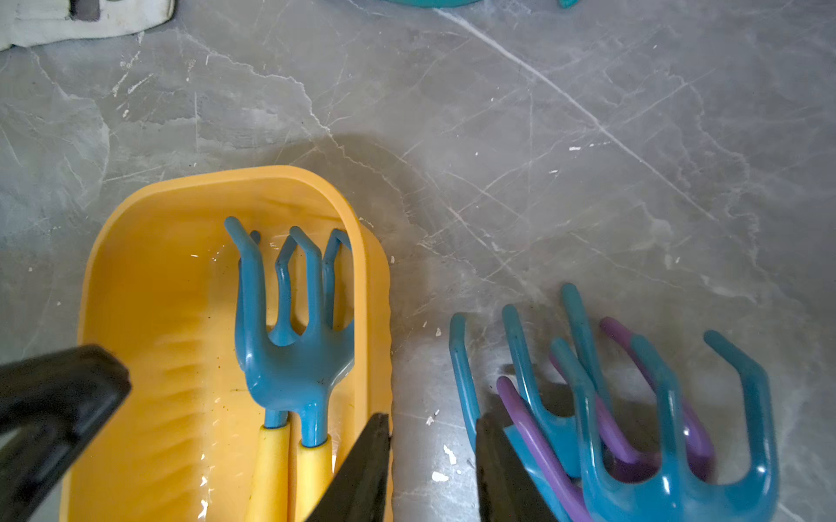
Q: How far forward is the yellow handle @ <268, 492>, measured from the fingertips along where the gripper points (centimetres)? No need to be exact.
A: 3
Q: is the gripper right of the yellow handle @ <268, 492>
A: Yes.
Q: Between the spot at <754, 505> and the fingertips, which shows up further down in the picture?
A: The spot at <754, 505>.
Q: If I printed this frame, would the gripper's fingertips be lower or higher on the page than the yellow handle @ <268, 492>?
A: Higher.
